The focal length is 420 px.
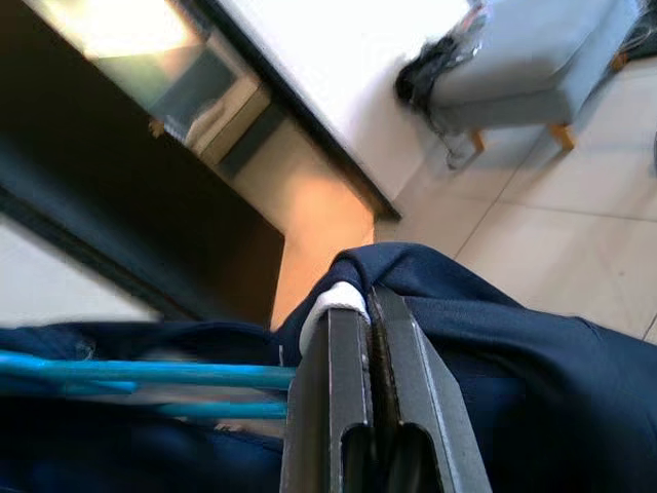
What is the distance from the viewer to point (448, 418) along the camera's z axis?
2.63 inches

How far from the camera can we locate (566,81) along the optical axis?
978 millimetres

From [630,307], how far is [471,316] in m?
0.92

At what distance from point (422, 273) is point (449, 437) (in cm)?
6.3

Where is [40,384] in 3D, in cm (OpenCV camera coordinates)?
(-8.8, 4.4, 12.6)

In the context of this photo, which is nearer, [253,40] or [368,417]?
[368,417]

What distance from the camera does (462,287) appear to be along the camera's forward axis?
131 millimetres

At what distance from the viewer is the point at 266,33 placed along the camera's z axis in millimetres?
1123

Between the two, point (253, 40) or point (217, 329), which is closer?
point (217, 329)

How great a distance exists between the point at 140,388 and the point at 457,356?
0.09 metres

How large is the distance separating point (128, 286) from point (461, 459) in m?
1.15

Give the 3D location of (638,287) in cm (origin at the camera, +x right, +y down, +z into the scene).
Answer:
(62.5, 9.4, 84.1)

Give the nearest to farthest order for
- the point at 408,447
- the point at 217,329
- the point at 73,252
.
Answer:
the point at 408,447 < the point at 217,329 < the point at 73,252

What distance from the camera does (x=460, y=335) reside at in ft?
0.35

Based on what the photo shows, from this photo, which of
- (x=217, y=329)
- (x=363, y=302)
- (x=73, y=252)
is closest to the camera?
(x=363, y=302)

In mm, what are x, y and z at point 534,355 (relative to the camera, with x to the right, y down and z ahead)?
(47, 27, 96)

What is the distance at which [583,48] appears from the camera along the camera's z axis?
38.38 inches

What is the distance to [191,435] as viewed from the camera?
0.13 metres

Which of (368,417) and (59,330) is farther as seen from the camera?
(59,330)

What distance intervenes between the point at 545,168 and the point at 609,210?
240 mm

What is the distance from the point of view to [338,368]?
0.237 feet

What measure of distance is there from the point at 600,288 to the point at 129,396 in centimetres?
98.7

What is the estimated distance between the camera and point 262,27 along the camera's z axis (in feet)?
3.66
